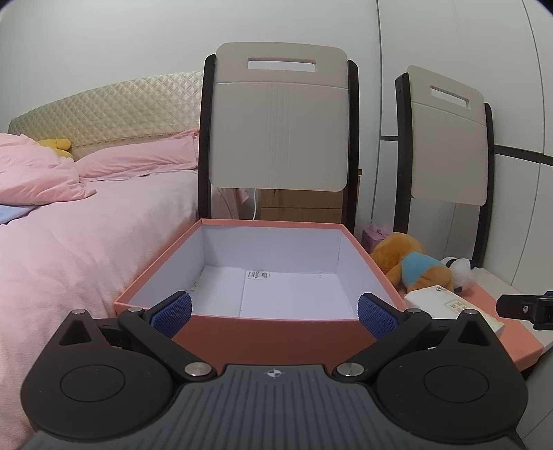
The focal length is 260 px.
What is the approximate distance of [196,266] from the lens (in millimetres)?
493

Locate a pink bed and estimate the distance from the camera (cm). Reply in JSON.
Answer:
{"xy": [69, 235], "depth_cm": 25.8}

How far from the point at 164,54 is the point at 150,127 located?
46.0cm

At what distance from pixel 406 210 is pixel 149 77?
1345 millimetres

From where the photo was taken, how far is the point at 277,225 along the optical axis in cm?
52.9

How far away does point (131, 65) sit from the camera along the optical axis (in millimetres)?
1101

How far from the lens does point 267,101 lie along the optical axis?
0.492 meters

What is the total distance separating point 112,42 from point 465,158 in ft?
6.075

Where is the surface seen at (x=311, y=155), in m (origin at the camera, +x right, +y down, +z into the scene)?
(0.079, -0.158, 0.519)

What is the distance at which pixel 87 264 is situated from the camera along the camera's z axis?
0.747 ft

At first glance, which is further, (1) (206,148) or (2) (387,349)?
(1) (206,148)

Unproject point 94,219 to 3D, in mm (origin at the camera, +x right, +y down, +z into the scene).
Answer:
(-268, -18, 322)

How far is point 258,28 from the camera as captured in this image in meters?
1.105

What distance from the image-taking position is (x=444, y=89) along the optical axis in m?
0.480

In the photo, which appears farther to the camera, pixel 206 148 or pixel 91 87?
pixel 91 87

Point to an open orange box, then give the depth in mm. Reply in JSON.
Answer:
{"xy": [270, 332], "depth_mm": 218}

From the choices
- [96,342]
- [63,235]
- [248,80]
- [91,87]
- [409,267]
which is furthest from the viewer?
[91,87]

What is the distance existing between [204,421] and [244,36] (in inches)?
61.08

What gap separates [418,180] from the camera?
0.525 m
